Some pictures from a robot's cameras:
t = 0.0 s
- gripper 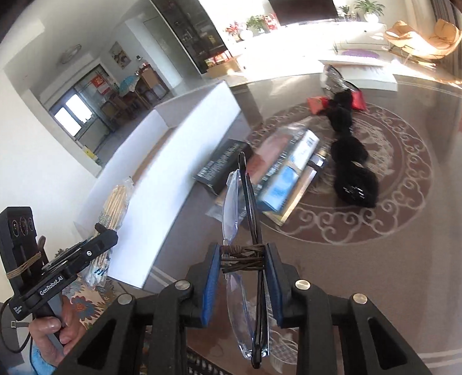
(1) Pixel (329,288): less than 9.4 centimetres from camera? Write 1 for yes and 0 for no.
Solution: 0
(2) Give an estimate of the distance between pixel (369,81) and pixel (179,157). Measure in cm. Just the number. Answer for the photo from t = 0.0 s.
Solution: 47.0
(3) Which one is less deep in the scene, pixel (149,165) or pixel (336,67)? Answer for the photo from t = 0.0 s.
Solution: pixel (149,165)
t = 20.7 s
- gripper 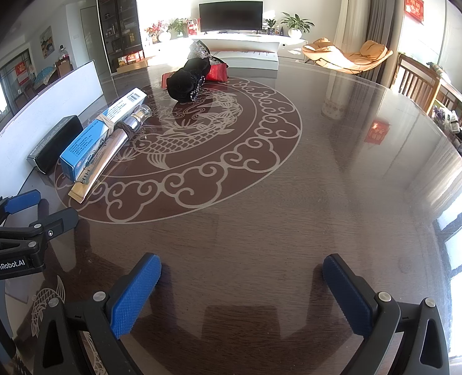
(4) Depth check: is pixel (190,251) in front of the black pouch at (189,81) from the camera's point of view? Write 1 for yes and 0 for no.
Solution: 1
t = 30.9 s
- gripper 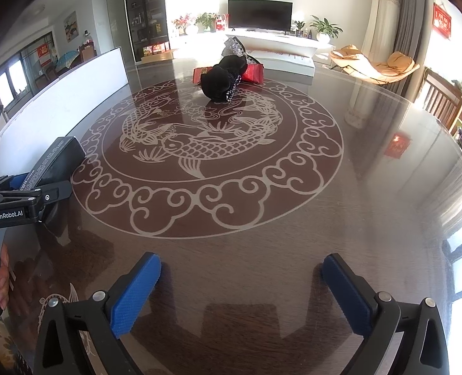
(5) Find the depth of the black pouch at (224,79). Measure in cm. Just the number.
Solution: 21.9
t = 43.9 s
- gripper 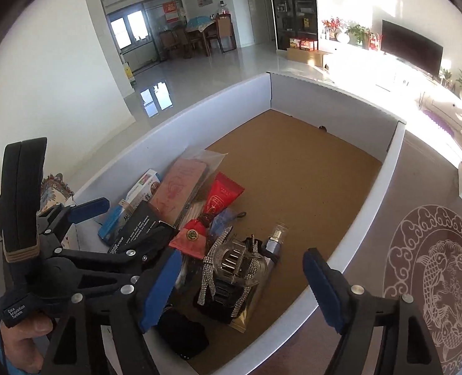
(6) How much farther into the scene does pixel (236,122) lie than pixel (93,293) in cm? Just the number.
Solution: 32.1
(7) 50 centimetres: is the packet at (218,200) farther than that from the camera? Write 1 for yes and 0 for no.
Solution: 0
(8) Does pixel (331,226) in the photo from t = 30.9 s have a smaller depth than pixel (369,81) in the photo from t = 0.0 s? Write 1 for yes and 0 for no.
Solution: 1
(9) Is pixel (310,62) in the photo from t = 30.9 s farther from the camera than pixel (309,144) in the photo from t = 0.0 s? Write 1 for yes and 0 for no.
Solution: 1
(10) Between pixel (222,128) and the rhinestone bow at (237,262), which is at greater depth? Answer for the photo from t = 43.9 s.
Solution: pixel (222,128)
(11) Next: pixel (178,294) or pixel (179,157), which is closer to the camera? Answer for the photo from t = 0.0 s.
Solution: pixel (178,294)
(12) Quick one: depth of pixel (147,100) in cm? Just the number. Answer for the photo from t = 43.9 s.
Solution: 248.7
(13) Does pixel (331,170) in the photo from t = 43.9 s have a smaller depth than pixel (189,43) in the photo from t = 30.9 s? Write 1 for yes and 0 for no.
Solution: 1
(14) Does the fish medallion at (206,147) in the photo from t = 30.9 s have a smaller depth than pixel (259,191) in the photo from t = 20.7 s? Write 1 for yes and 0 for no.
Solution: 0
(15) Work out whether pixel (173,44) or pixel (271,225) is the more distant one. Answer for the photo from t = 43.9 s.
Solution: pixel (173,44)
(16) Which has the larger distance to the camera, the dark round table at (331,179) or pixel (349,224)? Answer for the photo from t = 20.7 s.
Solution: dark round table at (331,179)
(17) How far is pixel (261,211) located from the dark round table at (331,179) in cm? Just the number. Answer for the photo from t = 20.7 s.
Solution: 7.3
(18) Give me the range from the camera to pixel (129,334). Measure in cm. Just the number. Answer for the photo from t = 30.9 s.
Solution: 8.0
